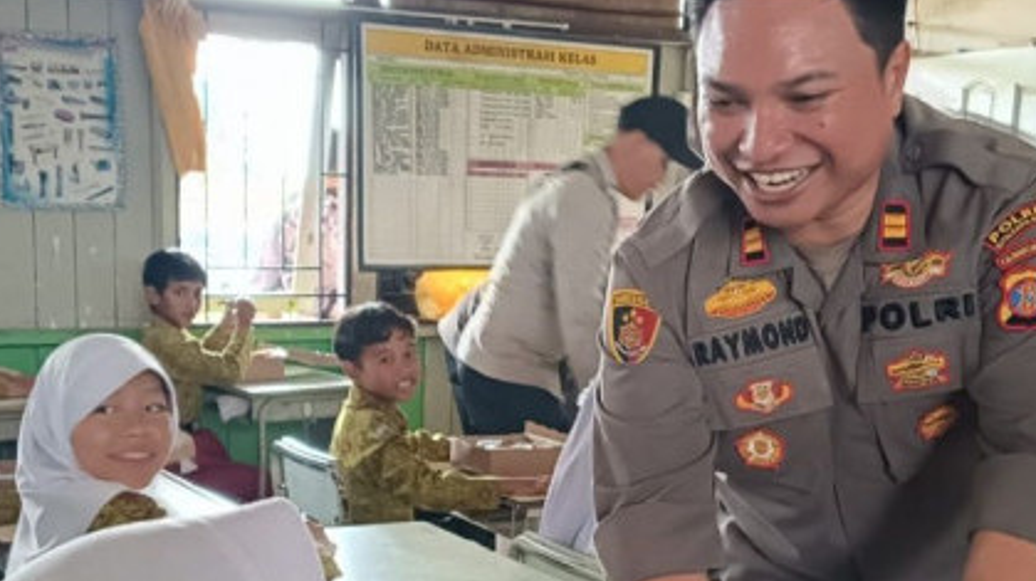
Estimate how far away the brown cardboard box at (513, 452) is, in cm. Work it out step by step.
Edges: (449, 454), (559, 454)
Real span ≈ 28.5 cm
Span in the image = 559 - 449 = 110 px
Focal length ≈ 1400 px
Depth = focal length · real span / span in the image = 1400 · 28.5 / 110 = 362.7 cm
